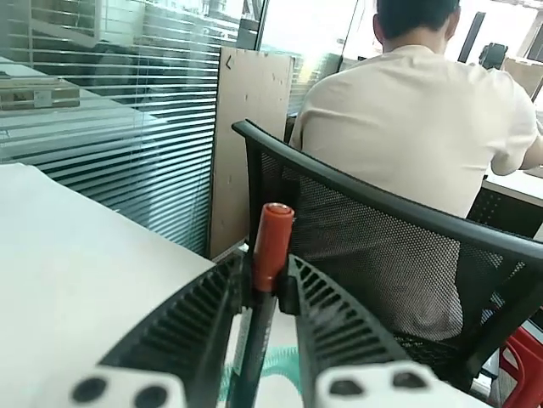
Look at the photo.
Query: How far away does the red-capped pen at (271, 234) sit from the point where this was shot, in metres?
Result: 0.128
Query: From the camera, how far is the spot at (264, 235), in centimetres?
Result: 12.9
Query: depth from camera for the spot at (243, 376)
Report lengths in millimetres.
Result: 138
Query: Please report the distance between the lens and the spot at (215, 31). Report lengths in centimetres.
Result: 109.7
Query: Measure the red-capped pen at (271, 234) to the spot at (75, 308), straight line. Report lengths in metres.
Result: 0.381
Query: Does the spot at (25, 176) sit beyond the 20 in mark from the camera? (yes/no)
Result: yes
